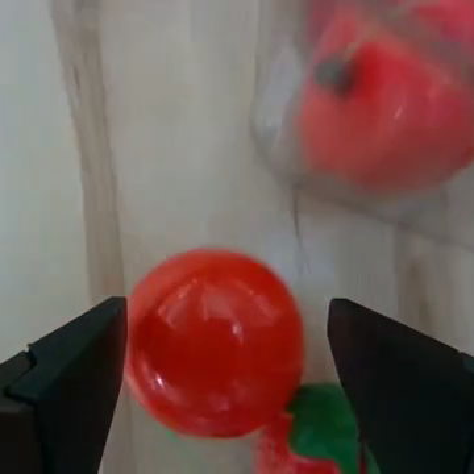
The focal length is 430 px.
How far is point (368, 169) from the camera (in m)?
0.115
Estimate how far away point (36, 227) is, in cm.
15.5
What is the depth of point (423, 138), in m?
0.105
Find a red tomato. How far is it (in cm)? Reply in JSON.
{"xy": [215, 360], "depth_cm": 11.1}
